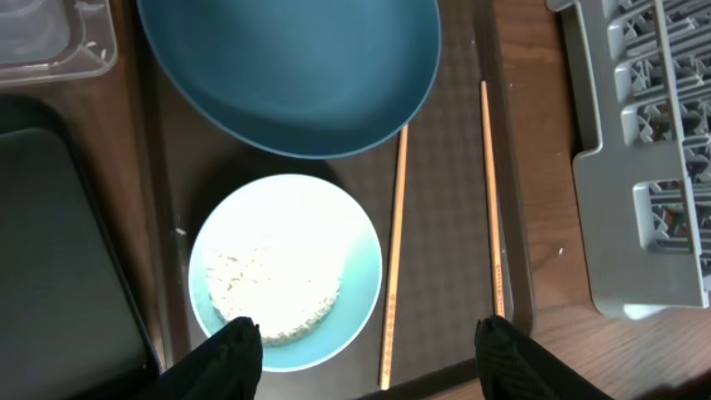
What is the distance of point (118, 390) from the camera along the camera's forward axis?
0.254 meters

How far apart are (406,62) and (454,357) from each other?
0.806 feet

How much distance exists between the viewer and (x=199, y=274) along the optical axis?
0.251 meters

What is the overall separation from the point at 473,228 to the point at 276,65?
21.4cm

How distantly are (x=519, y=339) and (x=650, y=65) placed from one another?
14.70 inches

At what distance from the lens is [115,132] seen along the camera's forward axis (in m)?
0.262

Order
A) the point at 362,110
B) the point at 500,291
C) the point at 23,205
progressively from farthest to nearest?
the point at 500,291, the point at 362,110, the point at 23,205

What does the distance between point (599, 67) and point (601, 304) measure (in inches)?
9.21

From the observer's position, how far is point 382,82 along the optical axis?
0.318 meters

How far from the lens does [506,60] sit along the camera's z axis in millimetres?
391

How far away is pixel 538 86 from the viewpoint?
0.405 metres

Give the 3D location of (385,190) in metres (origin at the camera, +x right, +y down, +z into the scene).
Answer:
(0.024, -0.008, 0.332)

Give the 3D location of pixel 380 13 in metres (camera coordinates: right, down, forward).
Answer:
(0.020, -0.149, 0.325)

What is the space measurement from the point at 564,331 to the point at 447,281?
15.1 cm

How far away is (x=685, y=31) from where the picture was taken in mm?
373

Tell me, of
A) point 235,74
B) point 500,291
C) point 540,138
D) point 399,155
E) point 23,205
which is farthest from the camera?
point 540,138

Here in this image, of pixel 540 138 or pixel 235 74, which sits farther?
pixel 540 138

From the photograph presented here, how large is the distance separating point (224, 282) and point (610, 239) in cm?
35.3

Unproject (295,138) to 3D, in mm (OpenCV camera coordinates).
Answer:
(-41, -43, 286)

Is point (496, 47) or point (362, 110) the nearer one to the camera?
point (362, 110)

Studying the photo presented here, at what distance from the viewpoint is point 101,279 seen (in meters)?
0.254

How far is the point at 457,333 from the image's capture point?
0.351 metres

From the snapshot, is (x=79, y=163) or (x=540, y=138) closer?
(x=79, y=163)
